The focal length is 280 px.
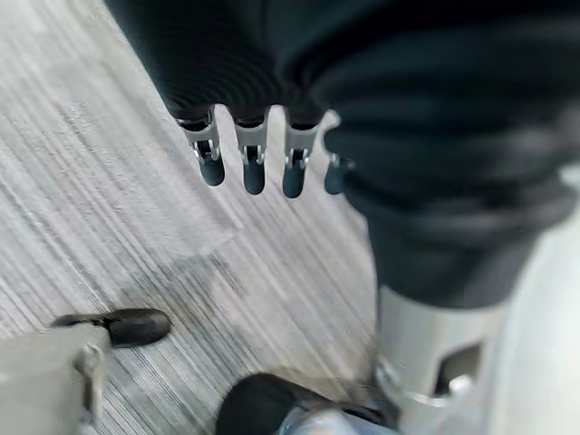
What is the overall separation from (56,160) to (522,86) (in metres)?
0.597

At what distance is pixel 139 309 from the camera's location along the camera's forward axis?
46.8 centimetres

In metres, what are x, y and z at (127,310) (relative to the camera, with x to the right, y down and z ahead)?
(-0.274, 0.125, 0.463)

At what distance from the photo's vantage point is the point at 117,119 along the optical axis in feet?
1.627

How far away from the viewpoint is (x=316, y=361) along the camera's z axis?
56.3cm

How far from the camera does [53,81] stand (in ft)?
1.534

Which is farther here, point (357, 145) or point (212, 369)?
point (212, 369)

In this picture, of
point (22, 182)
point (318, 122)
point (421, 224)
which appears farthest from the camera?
point (22, 182)

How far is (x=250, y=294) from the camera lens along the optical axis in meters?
0.540

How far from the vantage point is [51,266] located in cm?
43.6

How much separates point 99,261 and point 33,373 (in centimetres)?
22.3

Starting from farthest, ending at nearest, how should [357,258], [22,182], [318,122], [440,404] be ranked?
1. [357,258]
2. [22,182]
3. [318,122]
4. [440,404]

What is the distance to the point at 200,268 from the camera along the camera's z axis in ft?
1.692

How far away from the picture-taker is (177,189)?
0.518 metres

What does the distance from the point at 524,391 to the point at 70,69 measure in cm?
86.7

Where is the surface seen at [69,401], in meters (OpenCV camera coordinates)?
(-0.231, 0.171, 0.288)

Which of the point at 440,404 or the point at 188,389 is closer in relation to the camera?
the point at 440,404

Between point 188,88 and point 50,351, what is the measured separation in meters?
0.373

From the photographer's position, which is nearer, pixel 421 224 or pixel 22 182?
pixel 421 224

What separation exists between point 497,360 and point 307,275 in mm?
345

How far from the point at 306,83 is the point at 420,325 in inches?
2.49

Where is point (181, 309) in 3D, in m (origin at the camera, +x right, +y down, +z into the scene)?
(-0.200, 0.133, 0.497)

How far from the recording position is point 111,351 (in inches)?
17.70
